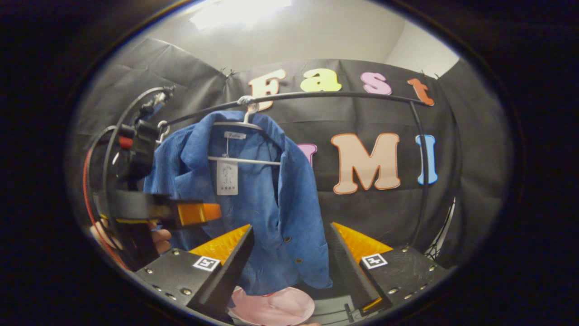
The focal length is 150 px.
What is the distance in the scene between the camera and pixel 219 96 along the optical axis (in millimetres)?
807

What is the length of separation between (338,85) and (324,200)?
2.426ft

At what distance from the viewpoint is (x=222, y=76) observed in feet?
2.705

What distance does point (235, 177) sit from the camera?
312 mm

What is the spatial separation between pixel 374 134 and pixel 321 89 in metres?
0.415

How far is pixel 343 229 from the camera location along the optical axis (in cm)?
12.4

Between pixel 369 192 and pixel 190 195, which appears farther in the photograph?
pixel 369 192

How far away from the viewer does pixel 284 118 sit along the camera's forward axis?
0.735 m

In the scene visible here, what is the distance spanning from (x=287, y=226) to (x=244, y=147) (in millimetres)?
250

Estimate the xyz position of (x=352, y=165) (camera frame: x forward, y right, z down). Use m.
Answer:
(0.639, 0.291, -0.004)

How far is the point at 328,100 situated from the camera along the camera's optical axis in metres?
0.700

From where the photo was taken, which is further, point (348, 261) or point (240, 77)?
point (240, 77)

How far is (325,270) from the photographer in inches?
12.23

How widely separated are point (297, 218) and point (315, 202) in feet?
0.216

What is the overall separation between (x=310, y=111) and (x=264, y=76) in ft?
1.558

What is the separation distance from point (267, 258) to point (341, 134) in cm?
64.7

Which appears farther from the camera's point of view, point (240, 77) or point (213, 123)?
point (240, 77)

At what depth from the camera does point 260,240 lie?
0.322 metres

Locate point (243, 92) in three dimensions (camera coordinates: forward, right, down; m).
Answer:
(0.823, -0.325, -0.574)

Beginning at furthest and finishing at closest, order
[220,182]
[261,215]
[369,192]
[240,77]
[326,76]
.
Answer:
1. [240,77]
2. [326,76]
3. [369,192]
4. [261,215]
5. [220,182]

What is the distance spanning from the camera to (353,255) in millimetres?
77

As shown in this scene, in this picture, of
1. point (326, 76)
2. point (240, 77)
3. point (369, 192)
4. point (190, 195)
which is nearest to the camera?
point (190, 195)

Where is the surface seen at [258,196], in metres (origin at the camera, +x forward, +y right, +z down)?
(0.338, -0.080, 0.083)
